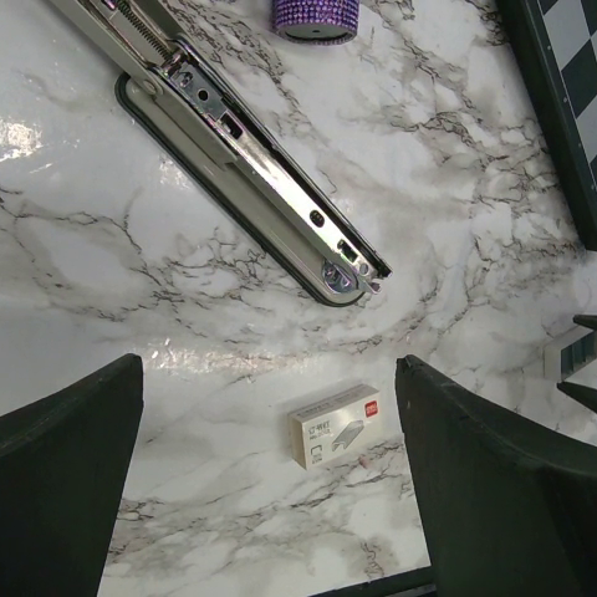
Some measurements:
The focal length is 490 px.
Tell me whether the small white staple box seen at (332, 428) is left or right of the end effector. right
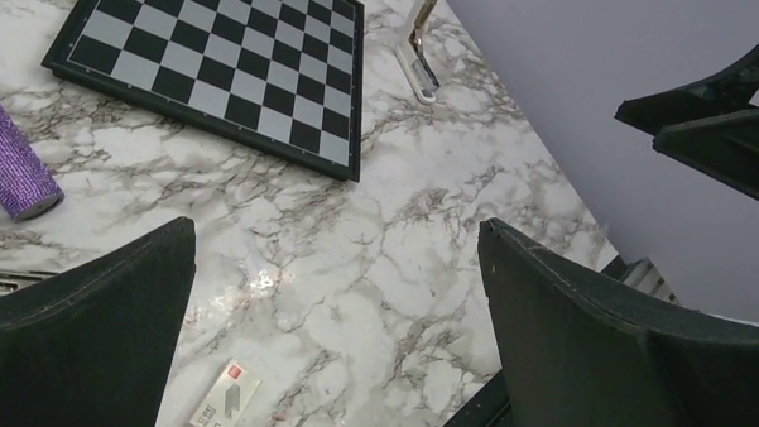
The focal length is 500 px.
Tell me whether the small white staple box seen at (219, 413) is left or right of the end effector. left
